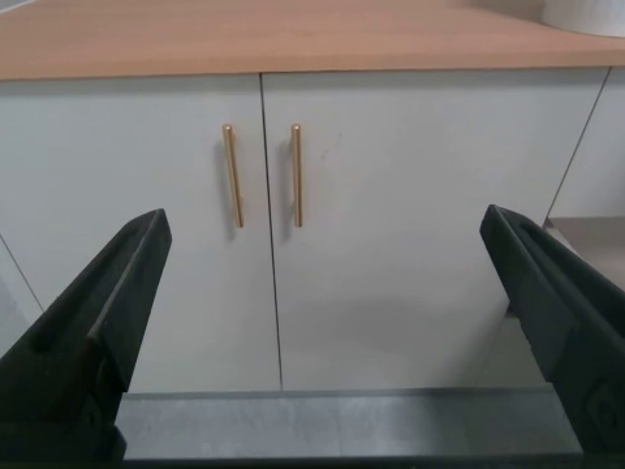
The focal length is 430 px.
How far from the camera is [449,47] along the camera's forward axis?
0.493m

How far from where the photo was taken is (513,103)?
1.705 ft

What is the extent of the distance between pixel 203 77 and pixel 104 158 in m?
0.172

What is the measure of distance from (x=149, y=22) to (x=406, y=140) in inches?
16.04

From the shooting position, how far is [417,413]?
96.3cm

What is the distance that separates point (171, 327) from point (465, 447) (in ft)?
2.170

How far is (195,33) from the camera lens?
1.797 feet

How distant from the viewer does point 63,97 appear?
479mm

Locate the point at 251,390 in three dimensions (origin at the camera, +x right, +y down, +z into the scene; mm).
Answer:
(-130, 330, 888)

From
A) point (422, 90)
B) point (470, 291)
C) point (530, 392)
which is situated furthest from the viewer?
point (530, 392)

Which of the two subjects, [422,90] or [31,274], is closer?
[422,90]

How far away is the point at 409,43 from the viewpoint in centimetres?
50.2

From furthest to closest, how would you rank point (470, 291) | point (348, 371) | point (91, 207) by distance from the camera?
point (348, 371) → point (470, 291) → point (91, 207)

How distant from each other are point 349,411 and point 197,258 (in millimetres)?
552

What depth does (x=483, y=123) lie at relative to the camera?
1.752 ft

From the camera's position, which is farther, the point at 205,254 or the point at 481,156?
the point at 205,254

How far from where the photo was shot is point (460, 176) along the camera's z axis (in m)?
0.582

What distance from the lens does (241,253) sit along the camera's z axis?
2.111 feet

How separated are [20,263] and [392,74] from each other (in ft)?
1.993

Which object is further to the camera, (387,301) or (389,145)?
(387,301)

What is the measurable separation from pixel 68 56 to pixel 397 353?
2.347 ft

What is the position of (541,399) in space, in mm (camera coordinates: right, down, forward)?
(531, 384, 993)

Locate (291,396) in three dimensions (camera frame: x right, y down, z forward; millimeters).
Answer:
(-52, 381, 986)
